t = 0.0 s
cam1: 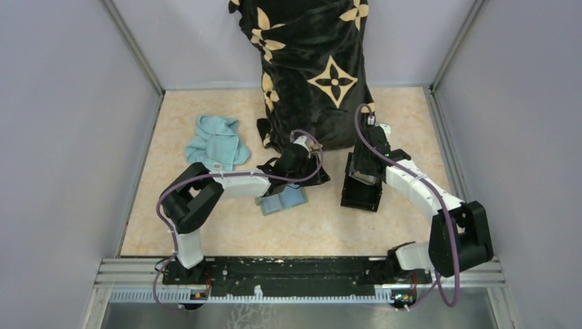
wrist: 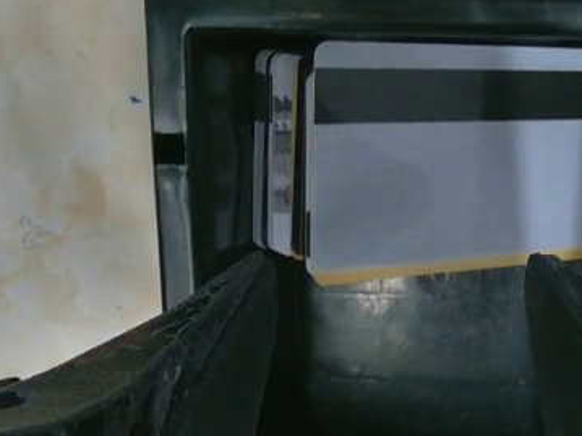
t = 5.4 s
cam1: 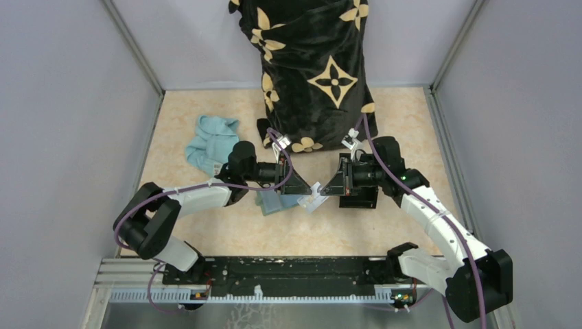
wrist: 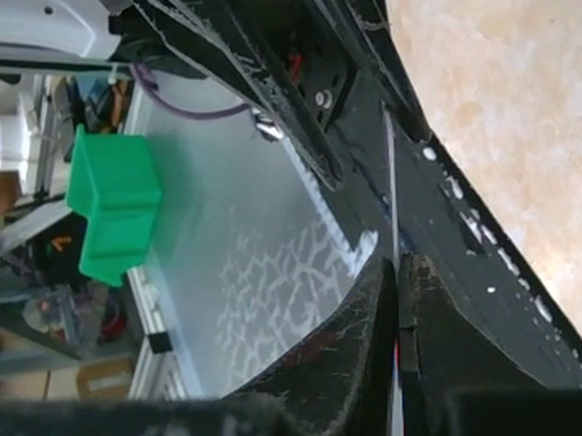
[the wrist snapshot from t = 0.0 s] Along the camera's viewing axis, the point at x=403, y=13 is 13.8 centimeters out.
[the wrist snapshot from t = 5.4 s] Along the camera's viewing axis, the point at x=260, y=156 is 64.5 centimeters out.
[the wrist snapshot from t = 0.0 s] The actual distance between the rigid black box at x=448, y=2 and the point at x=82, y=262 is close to 17.2 centimeters.
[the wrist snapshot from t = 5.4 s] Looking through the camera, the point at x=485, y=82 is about 38.3 centimeters away.
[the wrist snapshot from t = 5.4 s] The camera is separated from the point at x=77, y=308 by 342.8 centimeters.
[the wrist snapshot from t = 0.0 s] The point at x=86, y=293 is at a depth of 26.4 centimeters.
